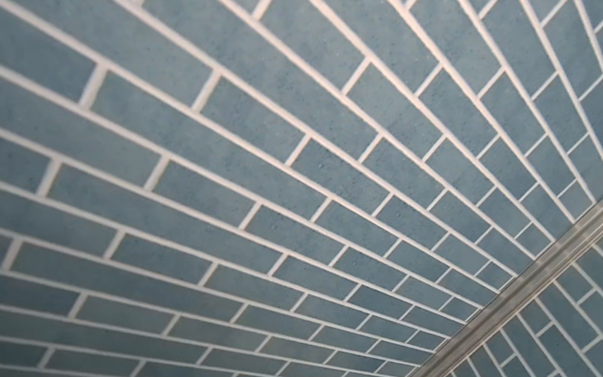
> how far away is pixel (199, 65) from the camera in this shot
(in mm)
Approximately 343 millimeters.
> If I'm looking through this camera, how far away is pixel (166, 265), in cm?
The depth is 43.4 centimeters.
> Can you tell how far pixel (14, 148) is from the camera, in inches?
Its depth is about 13.6 inches.
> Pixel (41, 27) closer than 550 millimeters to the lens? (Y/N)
Y
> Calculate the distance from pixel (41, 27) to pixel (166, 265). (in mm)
~210 millimeters
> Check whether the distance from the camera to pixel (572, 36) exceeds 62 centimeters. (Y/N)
N
